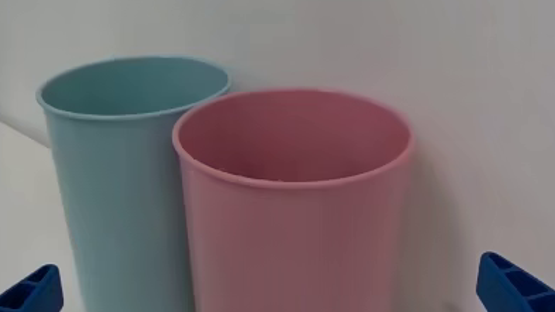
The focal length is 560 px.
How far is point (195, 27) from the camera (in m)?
0.557
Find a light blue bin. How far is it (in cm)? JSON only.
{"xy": [117, 172], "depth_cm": 42.1}
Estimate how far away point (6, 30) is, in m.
0.853
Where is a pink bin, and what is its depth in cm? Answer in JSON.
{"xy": [293, 229], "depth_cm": 32.1}
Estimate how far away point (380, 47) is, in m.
0.425
